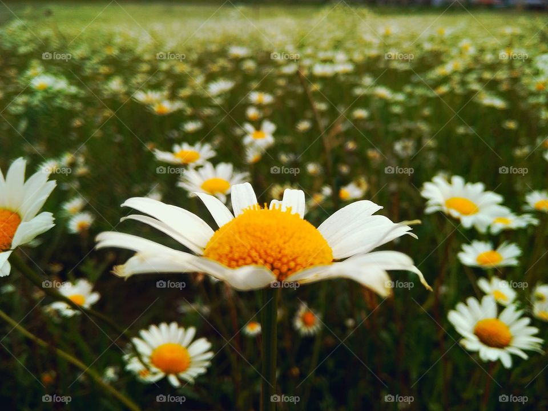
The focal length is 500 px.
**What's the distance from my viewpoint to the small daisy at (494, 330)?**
18.5 centimetres.

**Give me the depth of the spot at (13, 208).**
13.9 centimetres.

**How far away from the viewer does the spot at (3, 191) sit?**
13.9 centimetres.

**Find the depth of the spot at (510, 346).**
18.2 centimetres.

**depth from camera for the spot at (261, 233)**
11.3 centimetres.

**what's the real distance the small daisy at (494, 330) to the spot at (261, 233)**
11.8 centimetres.

